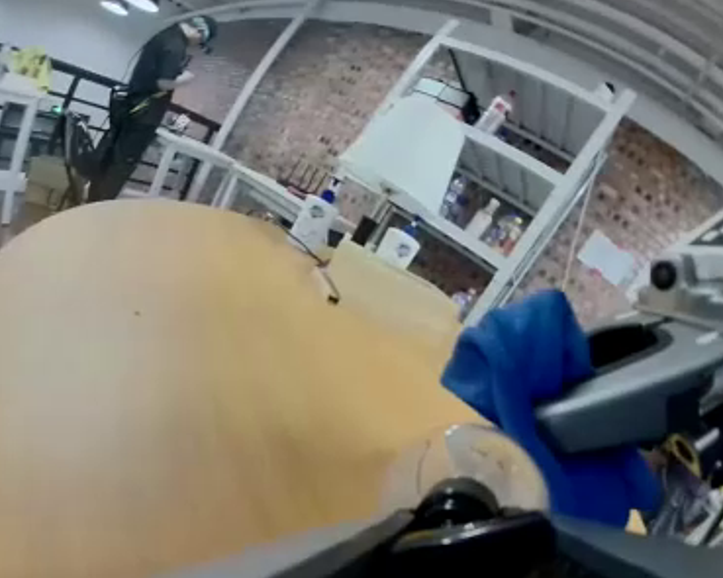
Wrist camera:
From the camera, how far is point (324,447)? Looks like 18.1 cm.
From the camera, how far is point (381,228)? Looks like 198.5 cm.
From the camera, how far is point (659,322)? Looks like 10.6 cm.
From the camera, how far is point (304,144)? Looks like 241.6 cm.
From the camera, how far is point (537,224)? Looks like 100.2 cm.
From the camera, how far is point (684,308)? Looks like 9.5 cm.
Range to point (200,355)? Close to 21.3 cm.
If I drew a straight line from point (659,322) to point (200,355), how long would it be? It's about 29.7 cm.
